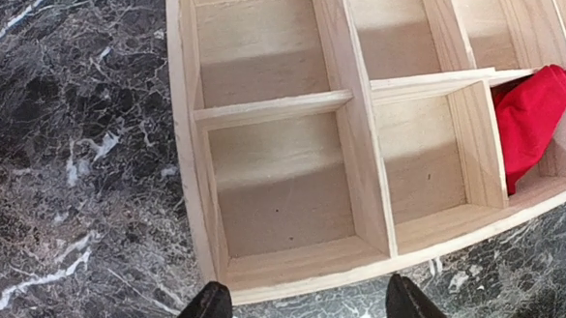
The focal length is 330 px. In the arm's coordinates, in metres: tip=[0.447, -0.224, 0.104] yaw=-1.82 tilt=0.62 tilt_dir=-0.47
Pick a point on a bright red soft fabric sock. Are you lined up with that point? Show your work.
Bright red soft fabric sock: at (529, 111)
Going straight down, the gripper lands at: (284, 248)
Error right in the image ≈ 0.145 m
Error up in the image ≈ 0.069 m
Image right, in the arm's axes = (cos(yaw), sin(yaw)) = (cos(-1.82), sin(-1.82)) = (-0.247, -0.969)
Image up, in the arm's axes = (-sin(yaw), cos(yaw)) = (0.969, -0.247)
Move = error right × image right + error up × image up = 0.145 × (-0.247, -0.969) + 0.069 × (0.969, -0.247) = (0.031, -0.158) m
New position = tip + move = (0.447, -0.224) + (0.031, -0.158) = (0.478, -0.382) m
Length of the move = √(0.031² + (-0.158)²) = 0.161 m
Lined up (within 0.02 m)? 0.161 ≥ 0.02, so no
